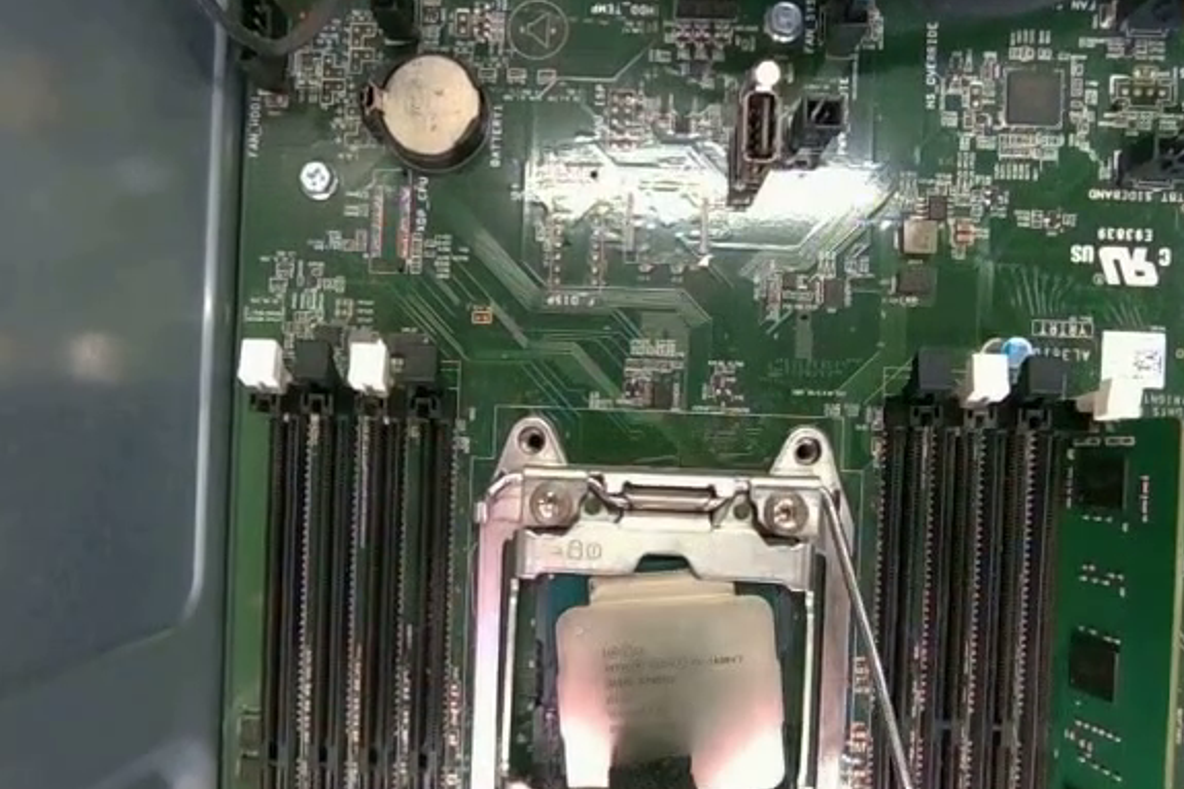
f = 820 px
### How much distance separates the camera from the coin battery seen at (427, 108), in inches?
The coin battery seen at (427, 108) is at a depth of 6.4in.

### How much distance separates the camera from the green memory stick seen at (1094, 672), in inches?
The green memory stick seen at (1094, 672) is at a depth of 5.8in.

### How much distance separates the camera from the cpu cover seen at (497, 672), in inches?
The cpu cover seen at (497, 672) is at a depth of 6.5in.

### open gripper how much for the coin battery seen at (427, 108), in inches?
The physical width of the coin battery seen at (427, 108) comes out to 0.9in.

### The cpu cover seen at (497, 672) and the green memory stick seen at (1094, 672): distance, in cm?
Going straight from the cpu cover seen at (497, 672) to the green memory stick seen at (1094, 672) covers 11.3cm.

